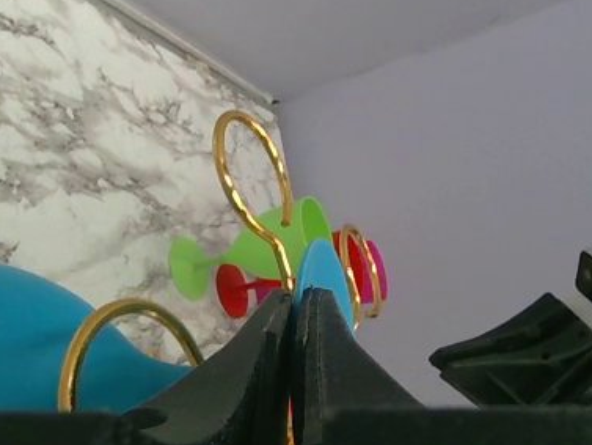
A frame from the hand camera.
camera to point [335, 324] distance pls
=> I'd say 115 millimetres.
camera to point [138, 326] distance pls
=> I'd say 613 millimetres.
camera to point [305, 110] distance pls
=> I'd say 1123 millimetres.
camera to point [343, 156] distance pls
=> I'd say 1082 millimetres.
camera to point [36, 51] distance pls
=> I'd say 585 millimetres.
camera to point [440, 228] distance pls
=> I'd say 995 millimetres.
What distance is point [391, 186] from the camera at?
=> 1039 millimetres, roughly.
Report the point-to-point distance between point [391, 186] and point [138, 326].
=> 555 millimetres or so.
